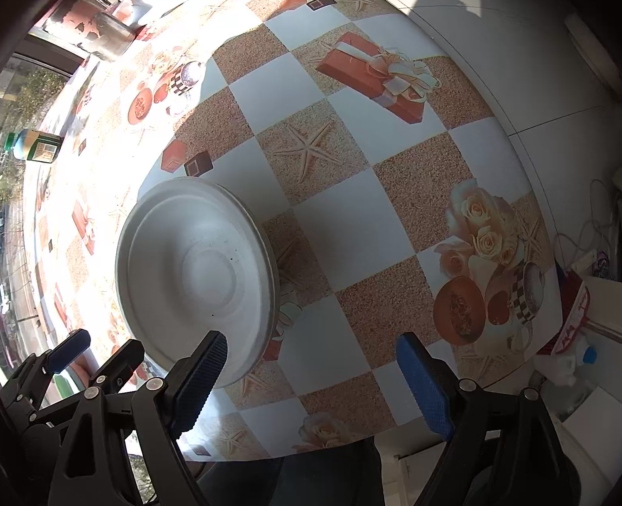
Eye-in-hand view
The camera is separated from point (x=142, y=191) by 36.6cm.
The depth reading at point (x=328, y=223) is 32.2cm.
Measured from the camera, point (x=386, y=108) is 29.0cm away.
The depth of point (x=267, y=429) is 35.3cm.
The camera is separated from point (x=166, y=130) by 35.4cm.
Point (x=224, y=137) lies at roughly 33.8cm from the camera.
